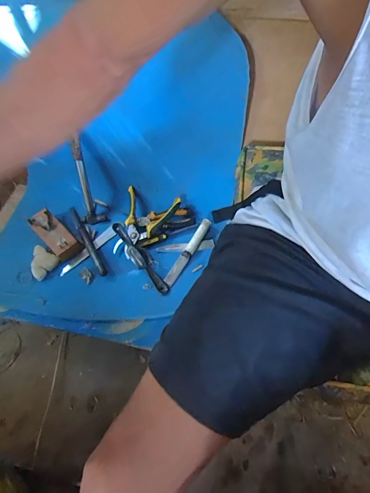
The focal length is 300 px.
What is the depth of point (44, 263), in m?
0.647
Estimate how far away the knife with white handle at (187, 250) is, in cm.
68.0
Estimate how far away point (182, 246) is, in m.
0.696
